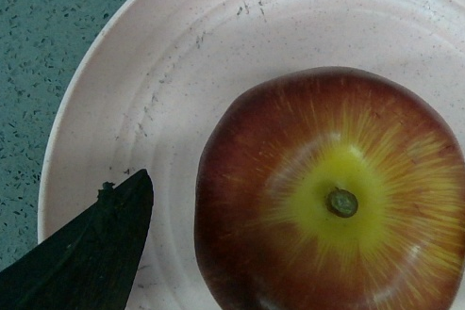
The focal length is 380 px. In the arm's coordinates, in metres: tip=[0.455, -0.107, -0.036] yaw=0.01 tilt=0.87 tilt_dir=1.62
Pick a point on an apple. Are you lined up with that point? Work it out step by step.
Apple: at (333, 217)
Going straight down, the gripper lands at: (308, 185)
Offset right in the picture: about 0.005 m
Offset up in the picture: about -0.010 m
Picture right, in the arm's axes = (cos(yaw), sin(yaw)) = (cos(0.01), sin(0.01)) = (1.000, 0.010)
Picture up, in the arm's axes = (-sin(yaw), cos(yaw)) = (-0.010, 1.000)
Move = offset right * picture right + offset up * picture up = 0.005 * (1.000, 0.010) + (-0.010) * (-0.010, 1.000) = (0.005, -0.010) m
Target = tip + move = (0.455, -0.107) + (0.005, -0.010) = (0.460, -0.117) m
Distance to move = sqrt(0.005^2 + (-0.010)^2) = 0.011 m
Lined up (within 0.02 m)? 0.011 < 0.02, so yes
